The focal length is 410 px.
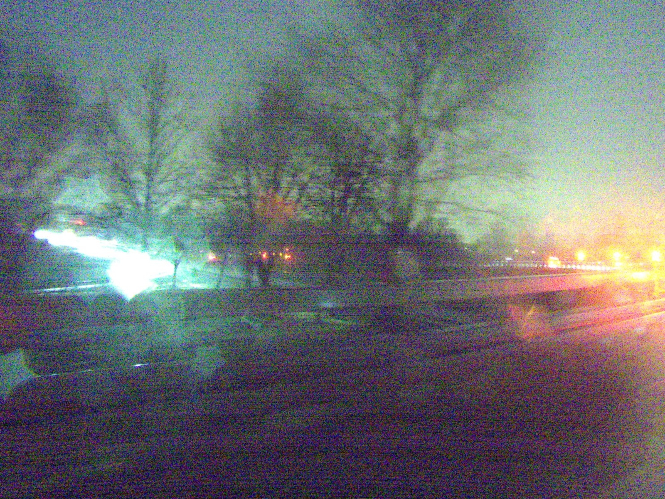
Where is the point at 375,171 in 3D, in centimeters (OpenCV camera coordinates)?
(125, -221, 1208)

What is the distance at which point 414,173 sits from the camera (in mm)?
13329

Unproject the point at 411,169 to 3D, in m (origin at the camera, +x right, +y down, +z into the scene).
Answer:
(2.54, -2.47, 13.30)

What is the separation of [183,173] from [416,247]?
13253mm

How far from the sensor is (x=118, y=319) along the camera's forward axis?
2171 centimetres

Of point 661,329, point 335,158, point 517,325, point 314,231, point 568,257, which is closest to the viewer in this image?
point 517,325

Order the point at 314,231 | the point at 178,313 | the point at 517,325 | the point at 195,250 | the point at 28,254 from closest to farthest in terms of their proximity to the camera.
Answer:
the point at 517,325 < the point at 28,254 < the point at 195,250 < the point at 178,313 < the point at 314,231

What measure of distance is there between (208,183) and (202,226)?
2.77 m

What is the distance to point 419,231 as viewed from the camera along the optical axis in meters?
11.8

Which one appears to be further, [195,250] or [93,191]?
[195,250]

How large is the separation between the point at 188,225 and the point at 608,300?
1874 cm

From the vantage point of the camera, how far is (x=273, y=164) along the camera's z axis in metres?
12.5

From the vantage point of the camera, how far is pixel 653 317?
25.3 feet

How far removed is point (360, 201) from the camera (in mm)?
11813

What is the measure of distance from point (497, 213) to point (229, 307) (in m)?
22.5

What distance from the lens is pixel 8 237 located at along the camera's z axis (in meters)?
12.9

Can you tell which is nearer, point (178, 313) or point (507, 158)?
point (507, 158)

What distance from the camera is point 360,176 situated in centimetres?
1312

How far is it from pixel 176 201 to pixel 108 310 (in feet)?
30.2

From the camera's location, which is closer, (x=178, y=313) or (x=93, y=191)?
(x=93, y=191)

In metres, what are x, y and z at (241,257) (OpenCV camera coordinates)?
(-4.81, 0.39, 21.46)

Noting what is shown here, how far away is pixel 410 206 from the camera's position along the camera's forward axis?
13219 millimetres

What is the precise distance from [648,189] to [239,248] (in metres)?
18.1
